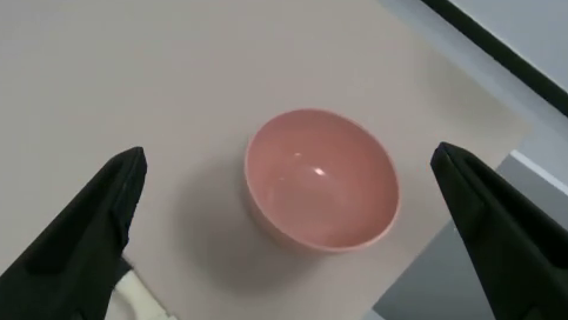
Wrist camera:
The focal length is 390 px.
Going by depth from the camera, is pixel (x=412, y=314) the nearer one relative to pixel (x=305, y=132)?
no

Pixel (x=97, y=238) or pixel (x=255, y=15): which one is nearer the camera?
pixel (x=97, y=238)

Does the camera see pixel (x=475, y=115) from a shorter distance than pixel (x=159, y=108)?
no

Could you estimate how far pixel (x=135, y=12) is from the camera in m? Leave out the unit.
0.523

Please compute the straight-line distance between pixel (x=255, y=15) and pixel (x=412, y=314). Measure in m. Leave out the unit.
0.846

